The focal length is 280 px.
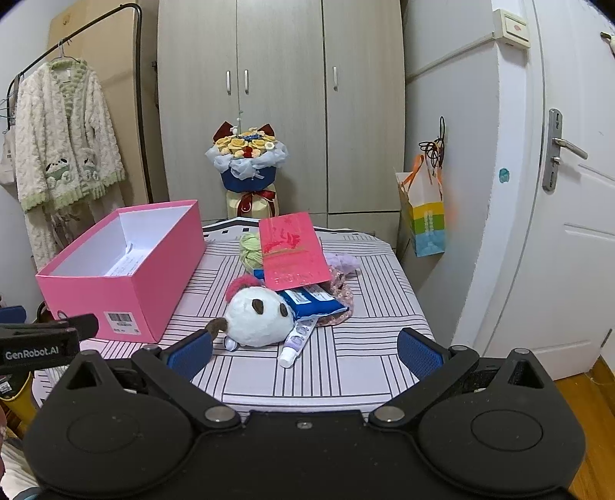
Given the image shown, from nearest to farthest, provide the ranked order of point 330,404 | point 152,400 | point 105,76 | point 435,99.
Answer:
point 152,400 < point 330,404 < point 435,99 < point 105,76

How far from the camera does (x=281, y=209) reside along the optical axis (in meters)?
1.231

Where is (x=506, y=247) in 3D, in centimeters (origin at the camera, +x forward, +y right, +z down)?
(62.7, 54.0, -5.3)

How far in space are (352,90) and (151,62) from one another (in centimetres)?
102.4

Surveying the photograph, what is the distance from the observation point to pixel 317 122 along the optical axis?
1.063m

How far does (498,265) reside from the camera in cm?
65.6

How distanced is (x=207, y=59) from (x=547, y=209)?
1.298m

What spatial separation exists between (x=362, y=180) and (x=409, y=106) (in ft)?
1.397

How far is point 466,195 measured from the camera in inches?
27.40

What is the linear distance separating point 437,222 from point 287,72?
2.656ft

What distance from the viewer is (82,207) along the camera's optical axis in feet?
3.781

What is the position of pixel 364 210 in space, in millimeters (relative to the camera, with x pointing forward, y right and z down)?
(1262, 270, -257)

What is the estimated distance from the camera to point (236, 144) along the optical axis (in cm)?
86.4

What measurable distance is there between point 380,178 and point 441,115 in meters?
0.437

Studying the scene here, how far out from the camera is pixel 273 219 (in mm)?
495

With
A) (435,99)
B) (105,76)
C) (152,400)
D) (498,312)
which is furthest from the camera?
(105,76)

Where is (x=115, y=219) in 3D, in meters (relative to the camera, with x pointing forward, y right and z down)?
(0.518, -0.410, -0.104)

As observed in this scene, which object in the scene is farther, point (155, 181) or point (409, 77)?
point (155, 181)

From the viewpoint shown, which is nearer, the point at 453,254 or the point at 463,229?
the point at 463,229

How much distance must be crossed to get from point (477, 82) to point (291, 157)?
78.1cm

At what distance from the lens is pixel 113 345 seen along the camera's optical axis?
32.9 cm

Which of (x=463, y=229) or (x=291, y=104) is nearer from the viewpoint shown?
(x=463, y=229)

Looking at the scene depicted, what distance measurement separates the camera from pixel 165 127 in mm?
1005
